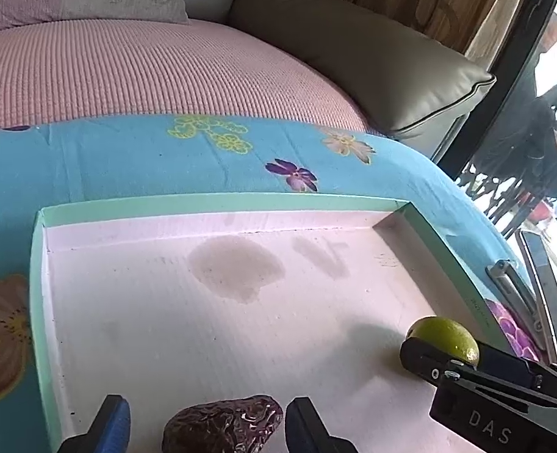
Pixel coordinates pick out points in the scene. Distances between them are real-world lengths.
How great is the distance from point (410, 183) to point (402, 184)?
1.6 cm

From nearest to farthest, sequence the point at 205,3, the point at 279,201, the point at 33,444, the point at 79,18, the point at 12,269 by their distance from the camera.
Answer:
1. the point at 33,444
2. the point at 12,269
3. the point at 279,201
4. the point at 79,18
5. the point at 205,3

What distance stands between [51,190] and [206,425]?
0.188m

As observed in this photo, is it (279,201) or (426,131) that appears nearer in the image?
(279,201)

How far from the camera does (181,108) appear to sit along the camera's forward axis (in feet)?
1.280

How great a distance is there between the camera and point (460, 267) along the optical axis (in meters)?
0.280

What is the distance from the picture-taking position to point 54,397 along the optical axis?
11.0 cm

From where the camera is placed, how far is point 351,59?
0.625m

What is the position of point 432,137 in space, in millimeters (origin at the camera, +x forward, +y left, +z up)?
(663, -297, 178)

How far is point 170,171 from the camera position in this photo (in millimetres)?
270

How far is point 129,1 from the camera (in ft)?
1.828

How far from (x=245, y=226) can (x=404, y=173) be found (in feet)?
0.885

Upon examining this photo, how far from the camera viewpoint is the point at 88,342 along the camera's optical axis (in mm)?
149

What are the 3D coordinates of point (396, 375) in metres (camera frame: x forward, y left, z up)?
(0.207, -0.075, -0.085)

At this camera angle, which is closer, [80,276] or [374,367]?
[80,276]

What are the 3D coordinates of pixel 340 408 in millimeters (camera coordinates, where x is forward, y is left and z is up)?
(176, -35, -91)

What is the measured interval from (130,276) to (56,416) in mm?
93

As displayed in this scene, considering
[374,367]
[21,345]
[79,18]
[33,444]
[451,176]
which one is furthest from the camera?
[451,176]

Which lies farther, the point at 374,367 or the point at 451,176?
the point at 451,176

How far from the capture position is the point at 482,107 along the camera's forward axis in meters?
0.945

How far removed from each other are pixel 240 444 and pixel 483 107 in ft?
3.686

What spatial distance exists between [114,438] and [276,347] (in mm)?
116

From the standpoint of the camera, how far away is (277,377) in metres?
0.176
